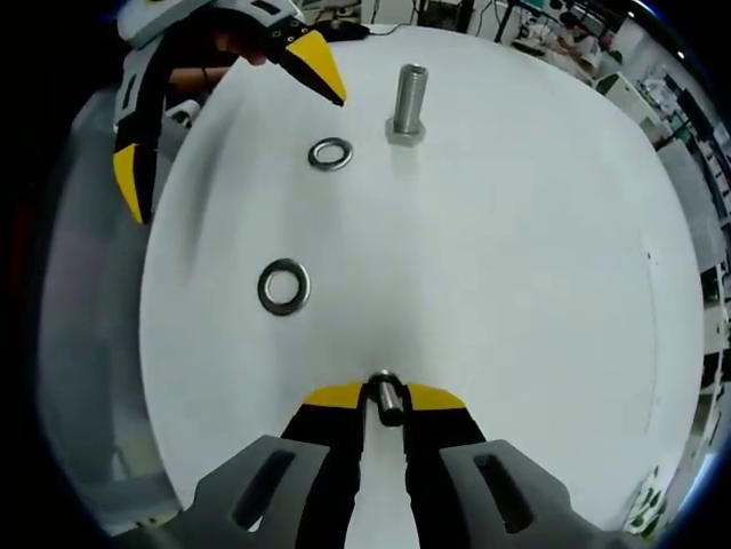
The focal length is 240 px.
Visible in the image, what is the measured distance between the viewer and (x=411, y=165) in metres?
0.169

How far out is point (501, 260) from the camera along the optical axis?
15.3 cm

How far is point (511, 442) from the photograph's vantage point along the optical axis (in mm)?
123

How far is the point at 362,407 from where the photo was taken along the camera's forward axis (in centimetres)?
8.4

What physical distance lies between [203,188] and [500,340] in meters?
0.264

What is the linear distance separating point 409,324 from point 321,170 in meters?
0.126

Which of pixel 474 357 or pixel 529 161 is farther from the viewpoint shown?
pixel 529 161

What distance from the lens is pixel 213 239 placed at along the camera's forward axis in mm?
153

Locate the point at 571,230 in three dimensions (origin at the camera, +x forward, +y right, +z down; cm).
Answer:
(16.1, 17.7, -4.4)

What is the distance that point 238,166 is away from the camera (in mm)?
169

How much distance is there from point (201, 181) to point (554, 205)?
1.050ft

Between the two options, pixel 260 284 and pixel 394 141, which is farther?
pixel 394 141

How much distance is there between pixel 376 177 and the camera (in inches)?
6.50

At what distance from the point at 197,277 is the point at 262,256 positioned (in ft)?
0.194

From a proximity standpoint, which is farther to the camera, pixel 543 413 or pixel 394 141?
pixel 394 141

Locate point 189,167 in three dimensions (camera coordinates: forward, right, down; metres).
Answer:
(0.172, -0.187, -0.113)

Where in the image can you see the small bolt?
[385,395]

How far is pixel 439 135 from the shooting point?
0.178 metres
